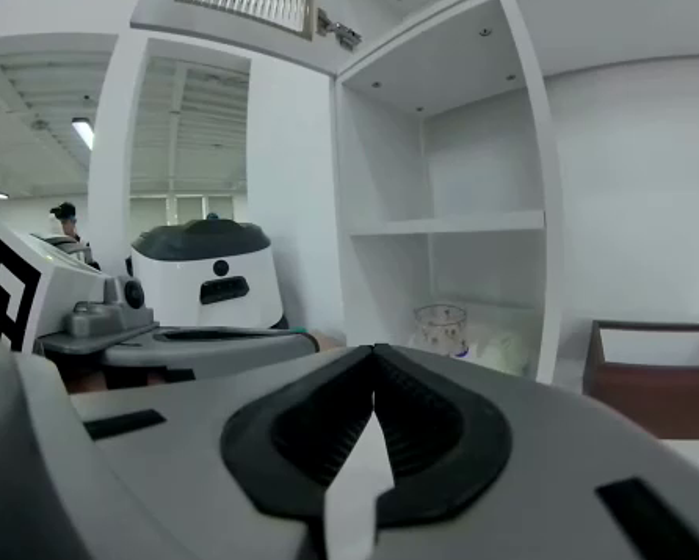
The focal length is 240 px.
Query: Which sits further from the lens, the point at (206, 143) or the point at (331, 287)?
A) the point at (331, 287)
B) the point at (206, 143)
Result: B
Query: Which one is closer up, the point at (527, 112) or the point at (262, 159)?
A) the point at (262, 159)
B) the point at (527, 112)
Result: B
Query: Depth of the point at (289, 259) from the viewer?
A) 109.3cm
B) 235.5cm
C) 507.5cm
Result: A
Query: The point at (254, 305) is how far from the camera?
A) 35.0cm
B) 85.0cm
C) 54.5cm
D) 22.4cm
Result: B
Query: How far does the camera sit from the point at (251, 135)?
A) 68.6cm
B) 133.6cm
C) 35.2cm
Result: B
Query: I need the actual distance from the point at (289, 259) to the point at (254, 305), not the on-screen one.
A) 52.7cm
B) 31.2cm
Result: B
